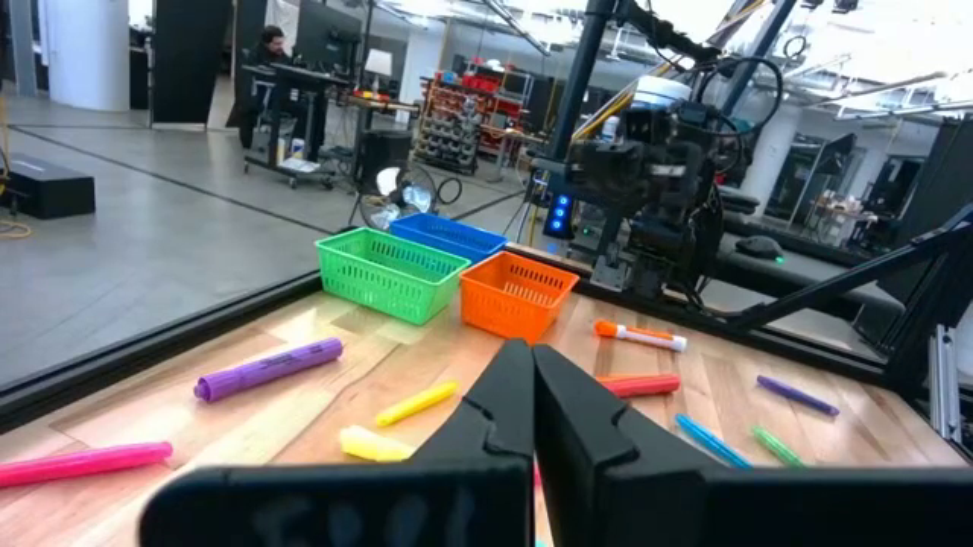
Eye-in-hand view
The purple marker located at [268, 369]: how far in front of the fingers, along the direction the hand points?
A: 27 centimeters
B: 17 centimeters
B
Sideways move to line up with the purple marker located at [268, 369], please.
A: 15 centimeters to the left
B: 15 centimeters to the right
A
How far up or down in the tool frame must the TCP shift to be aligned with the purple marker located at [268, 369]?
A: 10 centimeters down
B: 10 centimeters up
A
